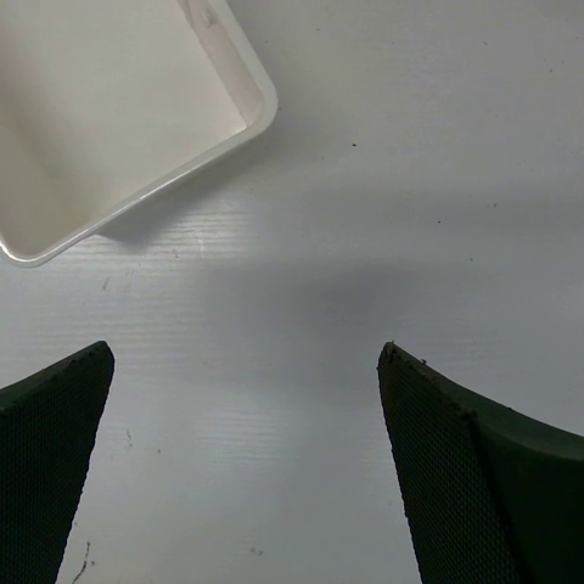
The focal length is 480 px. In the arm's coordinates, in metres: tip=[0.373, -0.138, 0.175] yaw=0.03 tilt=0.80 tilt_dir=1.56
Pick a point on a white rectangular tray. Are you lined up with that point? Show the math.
White rectangular tray: pixel (262, 104)
Where the gripper would land, going straight down: (245, 300)
Gap right in the picture ≈ 0.008 m
Gap up in the picture ≈ 0.096 m
Picture right, in the arm's axes = (cos(yaw), sin(yaw)) = (cos(0.03), sin(0.03)) = (1.000, 0.030)
Picture up, in the arm's axes = (-sin(yaw), cos(yaw)) = (-0.030, 1.000)
Move = gap right × picture right + gap up × picture up = 0.008 × (1.000, 0.030) + 0.096 × (-0.030, 1.000) = (0.005, 0.096) m
New position = tip + move = (0.373, -0.138) + (0.005, 0.096) = (0.378, -0.042) m
Length of the move = √(0.005² + 0.096²) = 0.096 m
Lined up (within 0.02 m)? 0.096 ≥ 0.02, so no
